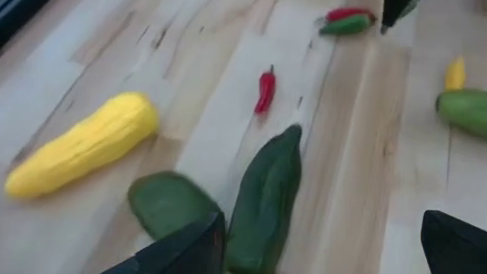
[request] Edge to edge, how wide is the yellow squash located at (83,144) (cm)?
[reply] 3.4cm
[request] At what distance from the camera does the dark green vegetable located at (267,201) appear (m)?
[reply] 0.246m
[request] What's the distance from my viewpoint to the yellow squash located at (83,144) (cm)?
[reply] 26.1cm
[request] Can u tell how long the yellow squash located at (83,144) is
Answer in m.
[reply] 0.119m
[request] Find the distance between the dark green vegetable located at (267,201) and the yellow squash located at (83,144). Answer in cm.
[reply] 14.6cm
